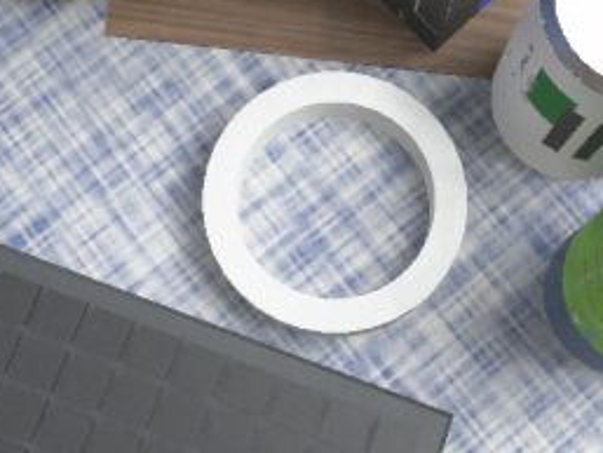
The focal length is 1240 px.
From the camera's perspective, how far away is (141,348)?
46.7 cm

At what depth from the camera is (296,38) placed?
0.503 metres

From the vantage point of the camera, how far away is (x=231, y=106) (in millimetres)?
500

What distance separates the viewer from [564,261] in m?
0.449
